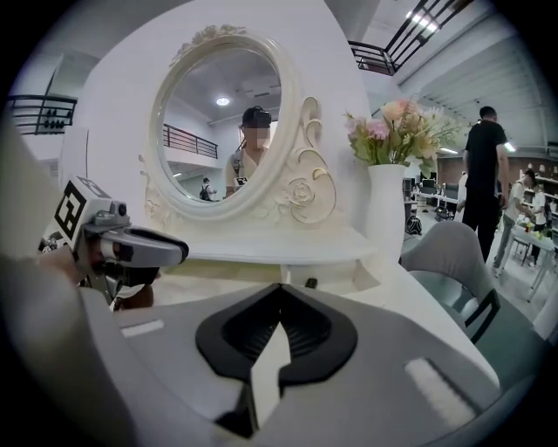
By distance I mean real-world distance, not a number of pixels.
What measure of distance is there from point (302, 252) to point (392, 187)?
8.53 inches

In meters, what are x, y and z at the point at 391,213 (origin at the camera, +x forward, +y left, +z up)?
(0.217, -0.218, 0.015)

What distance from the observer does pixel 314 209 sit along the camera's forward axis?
0.312 m

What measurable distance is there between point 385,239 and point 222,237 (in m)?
0.399

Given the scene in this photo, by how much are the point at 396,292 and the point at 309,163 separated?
33.1 centimetres

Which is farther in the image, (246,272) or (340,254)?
(246,272)

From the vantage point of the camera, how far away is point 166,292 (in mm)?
248

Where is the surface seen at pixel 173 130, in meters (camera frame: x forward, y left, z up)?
(2.828, 3.302, 2.738)

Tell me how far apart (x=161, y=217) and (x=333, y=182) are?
21.73 inches

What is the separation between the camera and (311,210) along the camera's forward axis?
31.3cm

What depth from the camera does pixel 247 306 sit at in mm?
62

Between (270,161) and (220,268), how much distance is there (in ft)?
1.066

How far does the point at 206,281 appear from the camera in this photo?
300 millimetres

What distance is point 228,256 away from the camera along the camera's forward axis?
9.68 inches

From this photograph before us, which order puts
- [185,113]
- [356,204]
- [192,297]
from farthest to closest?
[185,113] > [356,204] > [192,297]

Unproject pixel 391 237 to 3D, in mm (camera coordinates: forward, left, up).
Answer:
(222, -224, -35)

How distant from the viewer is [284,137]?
0.270 meters

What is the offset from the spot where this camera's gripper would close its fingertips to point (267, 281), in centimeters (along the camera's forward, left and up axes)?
(18.4, 2.8, -8.9)

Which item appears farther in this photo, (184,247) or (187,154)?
(187,154)

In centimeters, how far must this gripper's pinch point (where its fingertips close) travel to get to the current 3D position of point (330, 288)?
18.9

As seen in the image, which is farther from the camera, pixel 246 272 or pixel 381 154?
pixel 246 272

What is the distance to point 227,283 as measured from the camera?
0.292 meters

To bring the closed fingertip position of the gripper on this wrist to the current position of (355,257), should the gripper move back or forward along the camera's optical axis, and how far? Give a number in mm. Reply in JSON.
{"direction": "forward", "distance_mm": 93}

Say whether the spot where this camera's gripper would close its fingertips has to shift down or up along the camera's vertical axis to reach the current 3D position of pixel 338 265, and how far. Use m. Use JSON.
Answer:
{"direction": "down", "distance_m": 0.035}

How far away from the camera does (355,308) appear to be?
0.061m

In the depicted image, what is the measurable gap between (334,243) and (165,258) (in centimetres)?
27.3

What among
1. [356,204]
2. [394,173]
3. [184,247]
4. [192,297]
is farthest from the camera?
[356,204]
